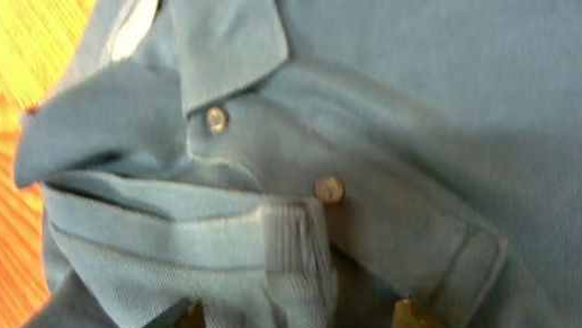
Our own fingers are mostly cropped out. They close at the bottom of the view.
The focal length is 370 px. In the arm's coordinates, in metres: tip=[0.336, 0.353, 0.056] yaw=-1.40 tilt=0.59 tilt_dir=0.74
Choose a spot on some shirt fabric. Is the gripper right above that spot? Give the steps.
Shirt fabric: at (459, 95)
Spot straight below the gripper: (333, 286)
Offset right in the picture ≈ 0.045 m
Offset up in the picture ≈ 0.071 m
Picture right, in the arm's axes = (cos(yaw), sin(yaw)) = (cos(-1.40), sin(-1.40)) = (0.170, -0.985)
Picture up, in the arm's axes = (-sin(yaw), cos(yaw)) = (0.985, 0.170)
Move = offset right × picture right + offset up × picture up = 0.045 × (0.170, -0.985) + 0.071 × (0.985, 0.170) = (0.078, -0.032) m
Goal = tip + move = (0.336, 0.353) + (0.078, -0.032) = (0.414, 0.321) m
Distance to move = √(0.078² + (-0.032)²) = 0.084 m
Lined up (within 0.02 m)? 0.084 ≥ 0.02, so no
